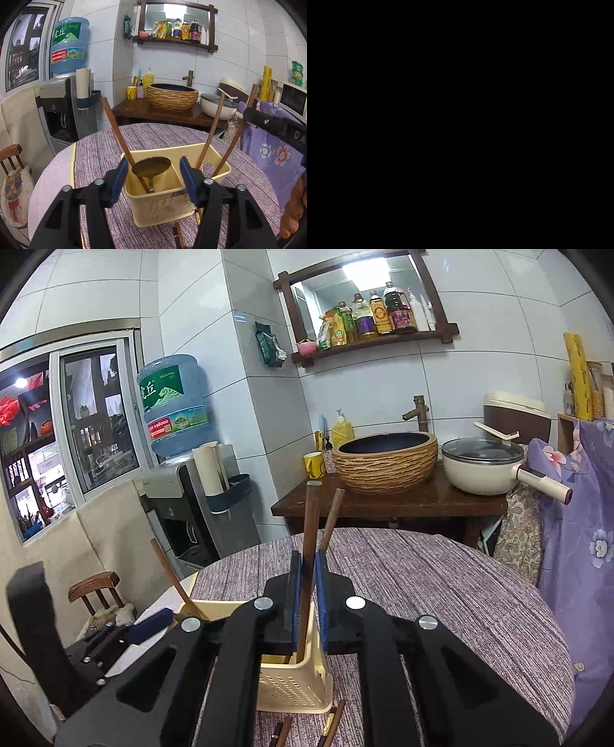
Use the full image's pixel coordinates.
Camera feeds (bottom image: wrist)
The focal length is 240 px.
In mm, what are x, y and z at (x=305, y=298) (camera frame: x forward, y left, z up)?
(860, 3, 983)

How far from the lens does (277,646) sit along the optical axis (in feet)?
0.224

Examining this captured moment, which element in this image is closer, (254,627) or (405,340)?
(254,627)

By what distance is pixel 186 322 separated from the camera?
732 mm

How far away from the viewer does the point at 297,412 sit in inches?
40.65

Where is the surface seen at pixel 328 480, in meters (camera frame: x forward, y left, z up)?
(0.985, -0.095, 0.072)

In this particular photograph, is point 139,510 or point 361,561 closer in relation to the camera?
point 361,561

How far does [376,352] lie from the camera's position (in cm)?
85.3

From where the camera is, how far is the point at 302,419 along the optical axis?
1.074m

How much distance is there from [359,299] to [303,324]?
0.313 metres

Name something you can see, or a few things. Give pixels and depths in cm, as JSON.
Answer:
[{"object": "dark chopstick", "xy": [311, 533], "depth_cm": 12.1}, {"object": "basket", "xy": [296, 690], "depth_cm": 15.6}]

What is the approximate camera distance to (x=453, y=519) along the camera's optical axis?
0.616 metres

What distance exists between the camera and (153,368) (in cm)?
61.3

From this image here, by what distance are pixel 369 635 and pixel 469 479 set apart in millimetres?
628

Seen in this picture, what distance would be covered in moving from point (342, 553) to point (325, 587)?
0.414 meters

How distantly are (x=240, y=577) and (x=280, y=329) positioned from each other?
1.058m

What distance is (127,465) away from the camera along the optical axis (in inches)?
32.26

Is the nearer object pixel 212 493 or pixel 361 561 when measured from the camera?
pixel 361 561
